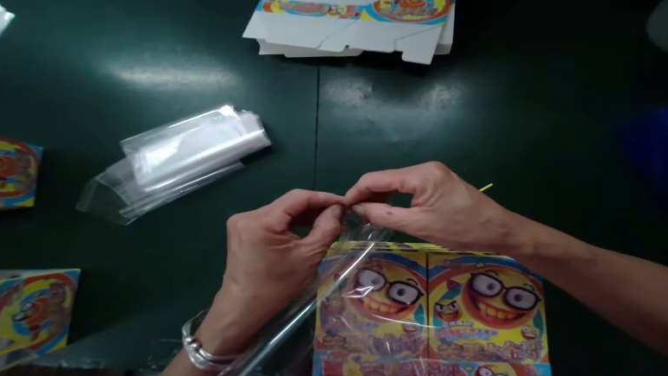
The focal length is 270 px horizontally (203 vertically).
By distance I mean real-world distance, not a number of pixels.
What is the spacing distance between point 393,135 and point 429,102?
0.099m

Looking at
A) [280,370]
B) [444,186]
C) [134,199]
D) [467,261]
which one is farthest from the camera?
[134,199]

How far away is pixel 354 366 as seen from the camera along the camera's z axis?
0.240 m

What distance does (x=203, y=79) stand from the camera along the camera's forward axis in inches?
20.73

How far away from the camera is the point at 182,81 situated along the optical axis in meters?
0.534

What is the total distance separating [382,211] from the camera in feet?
0.604

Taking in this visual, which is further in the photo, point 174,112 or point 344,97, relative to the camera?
point 174,112

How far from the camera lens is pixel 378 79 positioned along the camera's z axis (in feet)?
1.557

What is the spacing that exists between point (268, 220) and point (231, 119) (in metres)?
0.368

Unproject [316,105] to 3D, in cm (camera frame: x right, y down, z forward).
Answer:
(-2.9, -19.3, 47.7)

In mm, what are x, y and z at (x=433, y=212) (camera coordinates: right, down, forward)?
(63, 20, 165)

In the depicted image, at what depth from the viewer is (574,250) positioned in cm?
16.2

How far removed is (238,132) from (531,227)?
428 mm

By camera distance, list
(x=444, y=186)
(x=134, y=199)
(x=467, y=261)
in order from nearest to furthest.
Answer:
(x=444, y=186)
(x=467, y=261)
(x=134, y=199)

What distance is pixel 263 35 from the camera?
19.47 inches

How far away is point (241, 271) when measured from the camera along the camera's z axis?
169 mm

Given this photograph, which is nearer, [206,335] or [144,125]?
[206,335]

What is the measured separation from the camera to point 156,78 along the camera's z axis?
1.778ft

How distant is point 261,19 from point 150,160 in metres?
0.388

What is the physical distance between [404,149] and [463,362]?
1.152 feet

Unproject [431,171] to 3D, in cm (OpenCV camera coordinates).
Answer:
(6.2, -1.3, 16.5)

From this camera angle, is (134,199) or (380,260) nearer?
(380,260)

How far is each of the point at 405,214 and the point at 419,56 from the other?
0.420 metres
